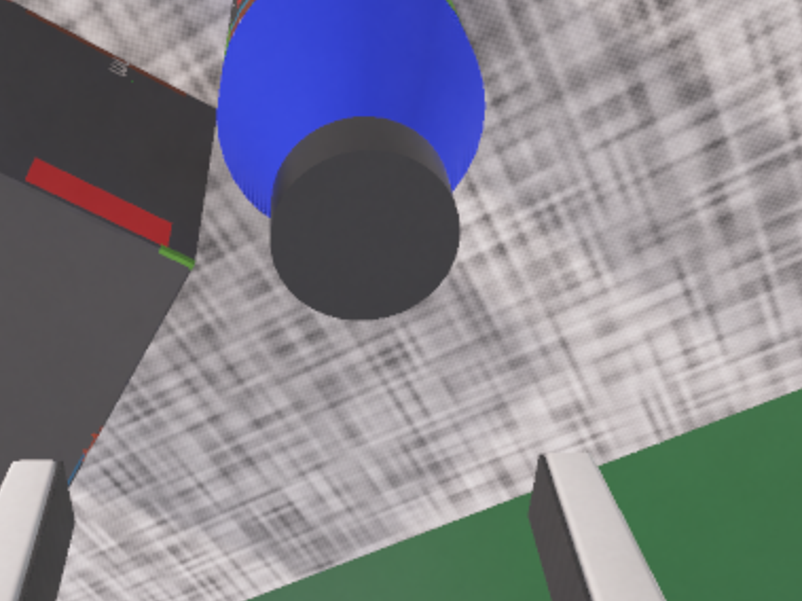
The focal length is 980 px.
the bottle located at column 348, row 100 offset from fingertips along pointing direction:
7.4 cm
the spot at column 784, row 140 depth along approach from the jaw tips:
21.1 cm
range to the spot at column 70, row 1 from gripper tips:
22.1 cm
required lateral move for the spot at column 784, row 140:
Right
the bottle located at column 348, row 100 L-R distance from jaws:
Right by 0.8 cm
